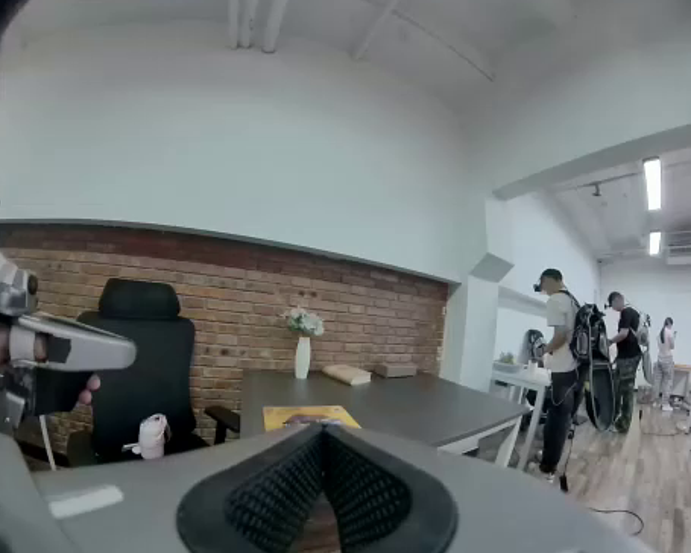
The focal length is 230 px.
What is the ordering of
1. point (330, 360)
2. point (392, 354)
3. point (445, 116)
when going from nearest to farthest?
point (330, 360) < point (392, 354) < point (445, 116)

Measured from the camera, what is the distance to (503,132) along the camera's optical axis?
1475 millimetres

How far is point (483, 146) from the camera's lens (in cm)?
164.5

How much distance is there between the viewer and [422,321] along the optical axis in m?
1.601

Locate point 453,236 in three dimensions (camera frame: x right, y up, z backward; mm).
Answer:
(781, 305, -1618)

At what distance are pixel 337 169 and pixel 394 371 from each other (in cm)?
121.1

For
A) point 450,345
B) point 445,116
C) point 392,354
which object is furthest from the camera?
point 445,116

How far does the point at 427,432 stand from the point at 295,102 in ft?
5.728

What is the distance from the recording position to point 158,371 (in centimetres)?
75.4

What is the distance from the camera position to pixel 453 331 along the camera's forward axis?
63.38 inches

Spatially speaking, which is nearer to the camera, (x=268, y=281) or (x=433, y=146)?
(x=268, y=281)

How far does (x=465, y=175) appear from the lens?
5.842ft

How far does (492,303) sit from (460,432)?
136.1cm

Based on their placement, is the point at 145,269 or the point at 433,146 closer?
the point at 145,269

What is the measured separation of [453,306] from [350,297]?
843 mm

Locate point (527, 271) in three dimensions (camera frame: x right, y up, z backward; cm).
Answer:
(195.3, 11.7, -215.4)

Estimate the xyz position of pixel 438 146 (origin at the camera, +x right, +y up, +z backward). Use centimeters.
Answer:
(72.8, 103.3, -168.4)

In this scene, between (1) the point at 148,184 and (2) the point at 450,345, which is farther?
(2) the point at 450,345

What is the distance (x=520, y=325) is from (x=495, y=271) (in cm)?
120.4

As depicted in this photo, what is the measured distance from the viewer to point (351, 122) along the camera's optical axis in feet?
4.504

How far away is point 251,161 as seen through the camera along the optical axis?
3.548 feet

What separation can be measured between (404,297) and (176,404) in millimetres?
1466

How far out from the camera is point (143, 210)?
0.842 m
